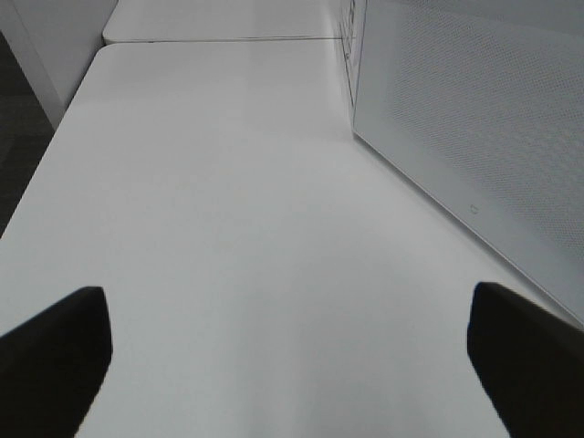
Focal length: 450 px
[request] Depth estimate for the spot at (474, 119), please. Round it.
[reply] approx. 36 centimetres
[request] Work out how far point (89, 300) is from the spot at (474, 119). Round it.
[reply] approx. 33 centimetres
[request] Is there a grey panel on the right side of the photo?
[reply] Yes, there is a grey panel at the upper right.
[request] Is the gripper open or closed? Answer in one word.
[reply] Open
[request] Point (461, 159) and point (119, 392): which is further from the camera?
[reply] point (461, 159)
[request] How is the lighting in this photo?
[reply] Soft and fairly even
